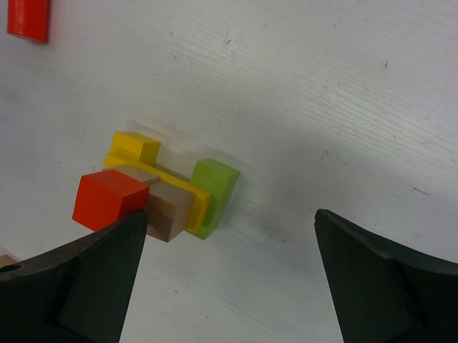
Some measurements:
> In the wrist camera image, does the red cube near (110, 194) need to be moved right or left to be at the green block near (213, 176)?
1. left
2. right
2
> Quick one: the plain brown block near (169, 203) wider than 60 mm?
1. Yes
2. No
2
